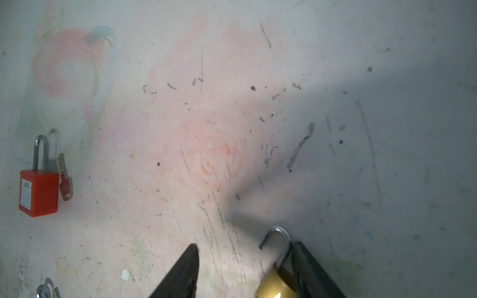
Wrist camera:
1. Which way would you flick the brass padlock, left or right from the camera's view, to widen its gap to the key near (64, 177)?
right
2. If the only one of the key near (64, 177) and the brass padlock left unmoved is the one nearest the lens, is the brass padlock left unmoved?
yes
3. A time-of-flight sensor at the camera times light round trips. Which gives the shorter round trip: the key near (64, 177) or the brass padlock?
the brass padlock
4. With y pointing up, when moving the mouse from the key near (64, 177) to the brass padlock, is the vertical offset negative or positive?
negative
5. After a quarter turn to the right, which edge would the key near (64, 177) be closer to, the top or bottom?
top
